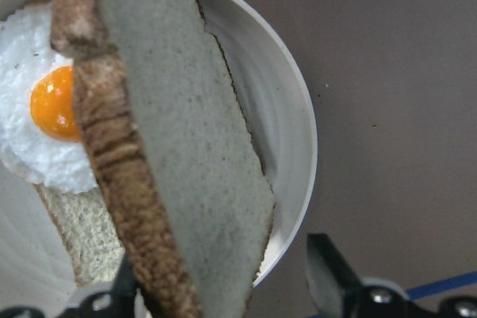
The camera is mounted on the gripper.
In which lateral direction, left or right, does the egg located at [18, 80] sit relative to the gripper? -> Easy: left.
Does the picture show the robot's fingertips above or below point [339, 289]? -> The robot's fingertips appear above point [339, 289] in the picture.
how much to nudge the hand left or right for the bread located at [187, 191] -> 0.6 inches to the left, roughly.
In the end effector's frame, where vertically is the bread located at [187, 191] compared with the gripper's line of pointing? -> Looks like 1.4 inches up.
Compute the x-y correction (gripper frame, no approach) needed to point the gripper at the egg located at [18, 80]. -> Shift 3.6 inches to the left and 2.6 inches up.
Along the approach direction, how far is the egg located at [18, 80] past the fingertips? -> 1.1 inches or so.
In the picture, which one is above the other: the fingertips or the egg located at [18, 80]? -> The egg located at [18, 80] appears above the fingertips in the picture.
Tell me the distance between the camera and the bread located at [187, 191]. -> Maybe 4.8 inches.
